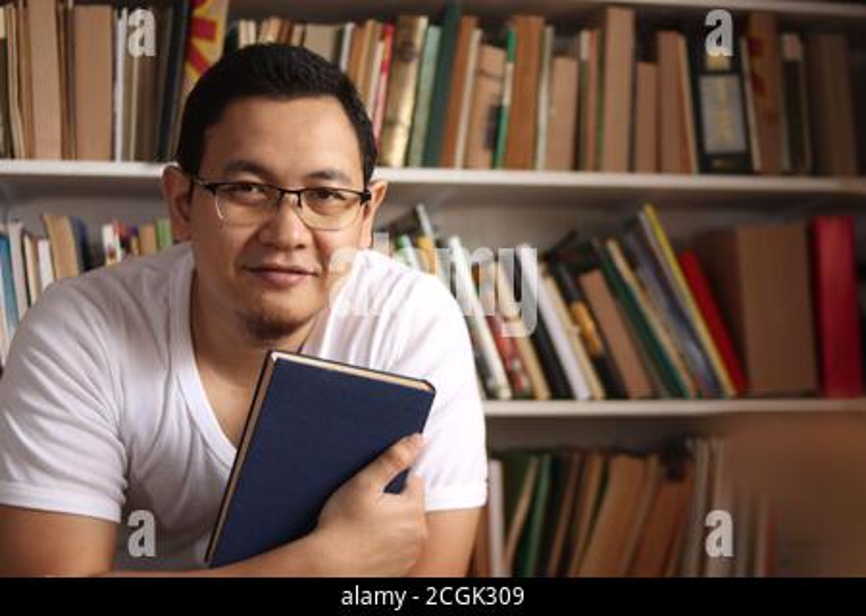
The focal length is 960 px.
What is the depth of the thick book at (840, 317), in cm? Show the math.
Opposite edges: (830, 215), (843, 397)
True size ≈ 29.4 cm
Size in the image = √((843 − 830)² + (397 − 215)²) = 182 px
Distance = focal length × true size / size in the image = 960 × 29.4 / 182 = 155.1 cm
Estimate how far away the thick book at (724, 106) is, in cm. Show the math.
Opposite edges: (718, 20), (731, 174)
True size ≈ 25.7 cm
Size in the image = √((731 − 718)² + (174 − 20)²) = 155 px
Distance = focal length × true size / size in the image = 960 × 25.7 / 155 = 159.2 cm
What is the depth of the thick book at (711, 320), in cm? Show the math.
Opposite edges: (684, 250), (744, 393)
True size ≈ 25.7 cm
Size in the image = √((744 − 684)² + (393 − 250)²) = 155 px
Distance = focal length × true size / size in the image = 960 × 25.7 / 155 = 159.2 cm
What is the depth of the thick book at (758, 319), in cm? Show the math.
Opposite edges: (750, 225), (764, 396)
True size ≈ 27.9 cm
Size in the image = √((764 − 750)² + (396 − 225)²) = 172 px
Distance = focal length × true size / size in the image = 960 × 27.9 / 172 = 155.7 cm
